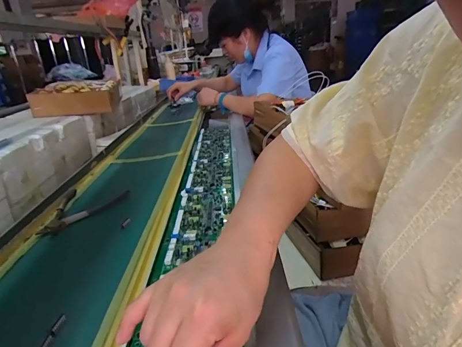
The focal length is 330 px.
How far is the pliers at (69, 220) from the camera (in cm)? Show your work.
Opposite edges: (36, 234), (127, 190)
Real span across the view: about 16.6 cm
Span in pixels = sqrt((127 - 36)^2 + (234 - 190)^2) = 101 px
Distance = focal length * real span / span in pixels = 330 * 16.6 / 101 = 54.2 cm
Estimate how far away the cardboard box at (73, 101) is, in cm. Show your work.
Opposite edges: (27, 101), (120, 95)
Real span across the view: about 32.5 cm
Span in pixels = sqrt((120 - 27)^2 + (101 - 95)^2) = 93 px
Distance = focal length * real span / span in pixels = 330 * 32.5 / 93 = 115.3 cm
